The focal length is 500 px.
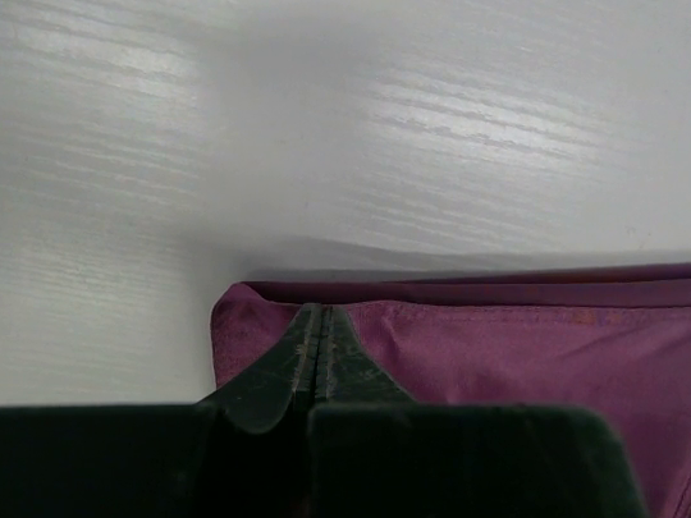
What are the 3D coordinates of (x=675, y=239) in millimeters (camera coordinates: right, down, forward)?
(136, -8, 206)

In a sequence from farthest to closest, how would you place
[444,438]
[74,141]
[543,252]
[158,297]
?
[543,252] → [158,297] → [74,141] → [444,438]

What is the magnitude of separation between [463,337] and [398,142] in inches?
3.21

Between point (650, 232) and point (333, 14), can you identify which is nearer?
point (333, 14)

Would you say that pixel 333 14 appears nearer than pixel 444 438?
No

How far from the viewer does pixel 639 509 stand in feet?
0.098

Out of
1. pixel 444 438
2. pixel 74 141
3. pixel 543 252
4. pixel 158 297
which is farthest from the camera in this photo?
pixel 543 252

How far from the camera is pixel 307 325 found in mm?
122

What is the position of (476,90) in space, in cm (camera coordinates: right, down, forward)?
(4.5, -5.8, 17.1)

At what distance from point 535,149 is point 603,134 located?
0.027 meters

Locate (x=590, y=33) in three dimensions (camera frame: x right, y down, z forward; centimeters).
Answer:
(8.5, -7.8, 17.2)

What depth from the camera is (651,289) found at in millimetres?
208

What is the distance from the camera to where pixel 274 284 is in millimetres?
181

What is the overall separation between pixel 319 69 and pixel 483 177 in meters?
0.069

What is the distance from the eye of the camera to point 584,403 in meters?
0.223

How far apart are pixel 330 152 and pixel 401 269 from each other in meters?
0.051

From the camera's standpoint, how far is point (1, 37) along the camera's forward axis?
5.59 inches

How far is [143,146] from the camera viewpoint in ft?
0.520

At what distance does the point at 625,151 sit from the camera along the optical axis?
0.619 ft

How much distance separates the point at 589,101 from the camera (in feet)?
0.589

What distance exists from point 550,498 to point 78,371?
186 millimetres

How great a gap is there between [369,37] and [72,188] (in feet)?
0.349
